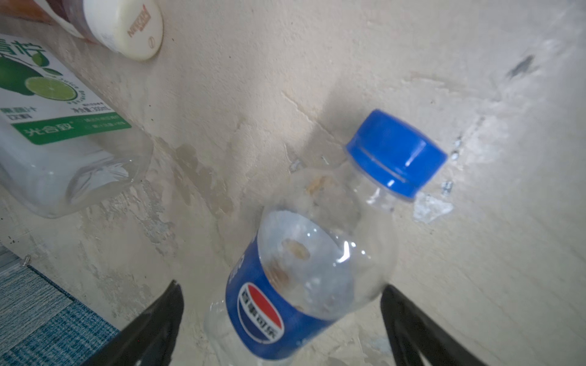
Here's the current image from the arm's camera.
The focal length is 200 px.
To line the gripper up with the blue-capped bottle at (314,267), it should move 1.3 cm to the right and 2.5 cm up.
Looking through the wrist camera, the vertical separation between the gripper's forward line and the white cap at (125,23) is 10.5 cm up.
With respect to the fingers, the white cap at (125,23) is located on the left.
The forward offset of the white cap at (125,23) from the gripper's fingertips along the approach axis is 5.5 cm.
